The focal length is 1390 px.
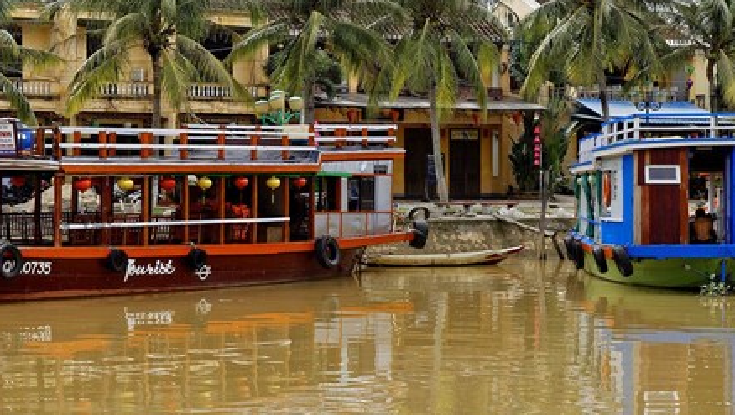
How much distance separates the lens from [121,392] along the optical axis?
13741 millimetres

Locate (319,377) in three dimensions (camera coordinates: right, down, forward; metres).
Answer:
(-0.47, 1.71, 14.39)

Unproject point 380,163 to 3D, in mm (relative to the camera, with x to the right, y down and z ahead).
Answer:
(248, -842, 26949)

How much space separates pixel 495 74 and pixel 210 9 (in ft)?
42.9

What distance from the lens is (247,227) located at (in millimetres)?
24245

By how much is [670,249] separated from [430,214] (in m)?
11.4

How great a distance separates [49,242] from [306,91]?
1231 centimetres

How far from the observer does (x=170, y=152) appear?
23.1m

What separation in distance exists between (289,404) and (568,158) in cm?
3064

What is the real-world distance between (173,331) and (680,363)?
684 cm

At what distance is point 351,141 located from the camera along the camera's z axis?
26185 mm

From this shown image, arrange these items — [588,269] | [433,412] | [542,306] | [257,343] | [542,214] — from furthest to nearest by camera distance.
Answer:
1. [542,214]
2. [588,269]
3. [542,306]
4. [257,343]
5. [433,412]

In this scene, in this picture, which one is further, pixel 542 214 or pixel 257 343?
pixel 542 214

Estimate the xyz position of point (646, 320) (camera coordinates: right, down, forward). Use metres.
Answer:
(3.83, 1.56, 18.98)

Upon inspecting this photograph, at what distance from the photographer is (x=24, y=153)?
2152 centimetres

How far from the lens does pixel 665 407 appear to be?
40.1ft

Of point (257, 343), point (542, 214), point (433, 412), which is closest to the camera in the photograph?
point (433, 412)

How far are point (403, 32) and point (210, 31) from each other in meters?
5.39

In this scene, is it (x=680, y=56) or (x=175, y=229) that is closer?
(x=175, y=229)

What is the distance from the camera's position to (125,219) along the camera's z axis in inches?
940

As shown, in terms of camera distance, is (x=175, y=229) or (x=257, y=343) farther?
(x=175, y=229)

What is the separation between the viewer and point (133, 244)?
23.5m

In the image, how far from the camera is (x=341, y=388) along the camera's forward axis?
1362 centimetres
